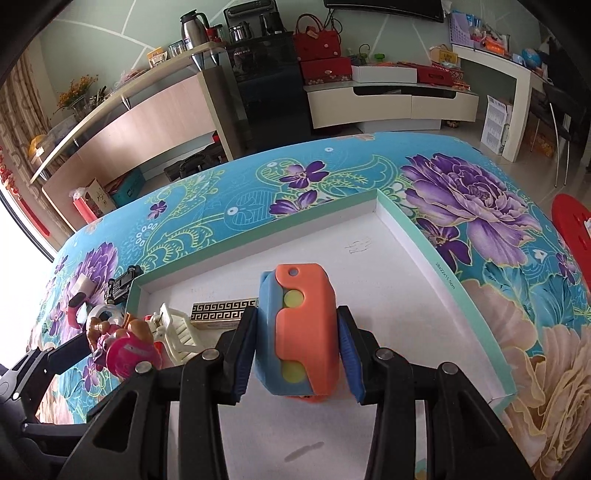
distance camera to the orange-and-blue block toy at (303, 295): 4.5 inches
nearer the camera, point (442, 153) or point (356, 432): point (356, 432)
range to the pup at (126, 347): 3.8 inches
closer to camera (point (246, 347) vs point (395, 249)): point (246, 347)
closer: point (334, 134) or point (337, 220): point (337, 220)
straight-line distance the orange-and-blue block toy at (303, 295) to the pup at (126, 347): 4.3 inches
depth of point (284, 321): 4.2 inches
